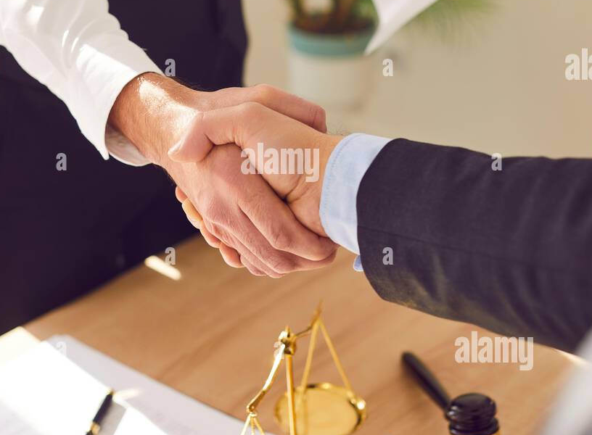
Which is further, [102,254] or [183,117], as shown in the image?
[102,254]

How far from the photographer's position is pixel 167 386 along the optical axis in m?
1.14

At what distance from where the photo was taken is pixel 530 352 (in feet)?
3.87

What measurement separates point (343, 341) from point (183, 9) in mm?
574

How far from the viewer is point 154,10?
1467mm

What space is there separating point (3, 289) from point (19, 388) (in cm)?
39

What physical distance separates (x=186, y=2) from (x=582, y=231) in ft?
2.84

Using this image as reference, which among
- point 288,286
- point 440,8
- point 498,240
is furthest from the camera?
point 440,8

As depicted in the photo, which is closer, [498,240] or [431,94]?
[498,240]

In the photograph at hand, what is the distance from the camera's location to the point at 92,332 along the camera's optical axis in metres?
1.23

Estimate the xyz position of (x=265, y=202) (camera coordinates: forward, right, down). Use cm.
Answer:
(107, -3, -2)

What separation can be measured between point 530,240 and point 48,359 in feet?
2.01

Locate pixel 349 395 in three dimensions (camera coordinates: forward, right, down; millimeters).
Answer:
(1107, 56, 188)

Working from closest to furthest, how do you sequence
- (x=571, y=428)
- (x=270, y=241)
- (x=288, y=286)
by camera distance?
(x=571, y=428), (x=270, y=241), (x=288, y=286)

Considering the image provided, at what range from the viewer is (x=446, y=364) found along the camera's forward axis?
1162mm

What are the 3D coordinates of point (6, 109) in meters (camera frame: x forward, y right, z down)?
(1.41, -0.39, -0.15)

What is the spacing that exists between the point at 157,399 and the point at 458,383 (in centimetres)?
32

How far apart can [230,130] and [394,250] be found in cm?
27

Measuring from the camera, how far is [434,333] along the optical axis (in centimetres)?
121

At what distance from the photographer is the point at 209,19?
5.05 feet

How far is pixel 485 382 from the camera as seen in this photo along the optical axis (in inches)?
44.7

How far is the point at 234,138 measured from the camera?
3.54ft
